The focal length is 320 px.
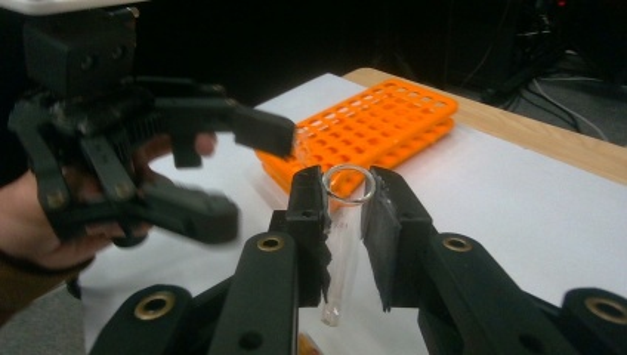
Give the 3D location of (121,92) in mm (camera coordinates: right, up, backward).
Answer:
(-102, 45, -171)

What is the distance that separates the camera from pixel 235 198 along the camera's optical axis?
40.8 centimetres

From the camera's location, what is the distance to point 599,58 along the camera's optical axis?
1.435 metres

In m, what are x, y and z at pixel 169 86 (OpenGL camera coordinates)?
(-0.089, 0.056, -0.199)

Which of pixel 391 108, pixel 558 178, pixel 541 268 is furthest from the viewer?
pixel 391 108

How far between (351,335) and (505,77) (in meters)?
1.583

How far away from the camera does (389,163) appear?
382 mm

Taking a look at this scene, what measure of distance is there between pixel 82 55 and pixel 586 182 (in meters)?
0.431

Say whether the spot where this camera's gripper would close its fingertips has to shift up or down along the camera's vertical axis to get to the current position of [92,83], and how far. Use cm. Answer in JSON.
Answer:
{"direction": "up", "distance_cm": 5.2}

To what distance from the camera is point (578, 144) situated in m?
0.402

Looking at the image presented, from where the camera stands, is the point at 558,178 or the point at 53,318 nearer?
the point at 558,178

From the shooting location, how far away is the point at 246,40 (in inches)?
41.24

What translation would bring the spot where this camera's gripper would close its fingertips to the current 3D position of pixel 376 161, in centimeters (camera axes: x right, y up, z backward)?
(6.6, 2.4, -26.5)

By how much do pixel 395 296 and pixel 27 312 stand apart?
1566 millimetres

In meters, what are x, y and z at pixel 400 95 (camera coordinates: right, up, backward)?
(0.119, 0.112, -0.440)

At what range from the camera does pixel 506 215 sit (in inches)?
12.45

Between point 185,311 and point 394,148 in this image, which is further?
point 394,148

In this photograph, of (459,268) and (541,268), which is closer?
(459,268)

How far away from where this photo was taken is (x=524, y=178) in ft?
1.143

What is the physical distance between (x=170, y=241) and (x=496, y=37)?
1.482 m

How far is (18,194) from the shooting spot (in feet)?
0.558

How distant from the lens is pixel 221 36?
981 mm

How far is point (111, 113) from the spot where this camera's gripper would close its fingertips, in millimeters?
125

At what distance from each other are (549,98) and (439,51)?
59.0 cm

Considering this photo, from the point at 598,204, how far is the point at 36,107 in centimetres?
44.2

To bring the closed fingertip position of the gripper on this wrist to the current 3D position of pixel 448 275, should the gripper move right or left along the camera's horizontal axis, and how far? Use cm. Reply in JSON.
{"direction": "right", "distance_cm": 1.7}

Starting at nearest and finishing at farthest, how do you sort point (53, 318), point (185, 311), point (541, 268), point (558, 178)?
1. point (185, 311)
2. point (541, 268)
3. point (558, 178)
4. point (53, 318)
